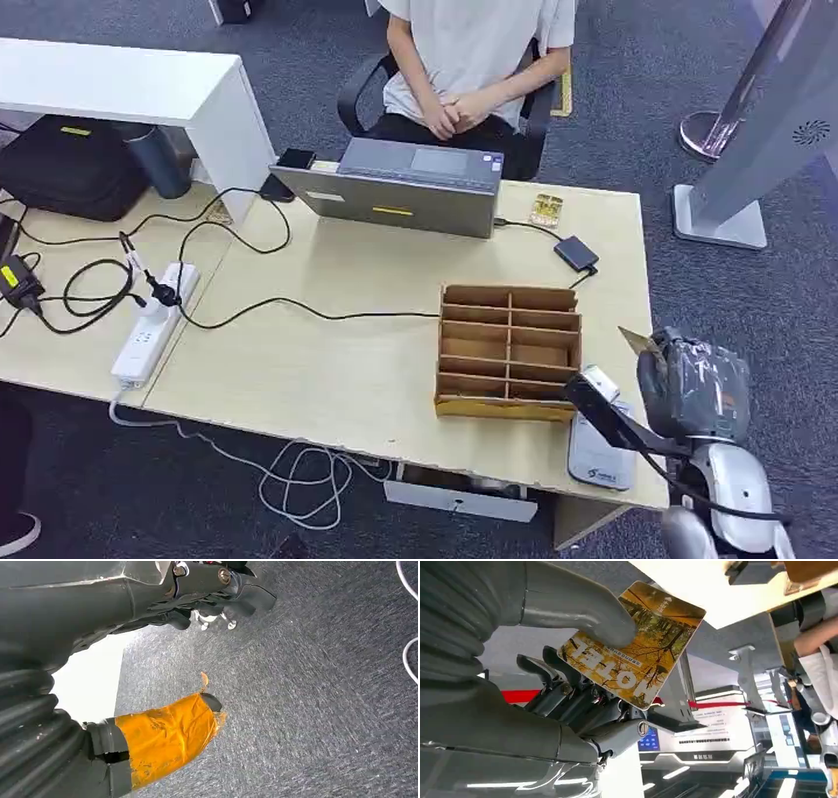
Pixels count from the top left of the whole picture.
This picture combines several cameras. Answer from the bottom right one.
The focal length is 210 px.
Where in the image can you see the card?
(634, 642)

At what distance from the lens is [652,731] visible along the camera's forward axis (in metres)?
8.34

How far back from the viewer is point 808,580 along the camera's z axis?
0.16 metres

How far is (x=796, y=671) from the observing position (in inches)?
62.09
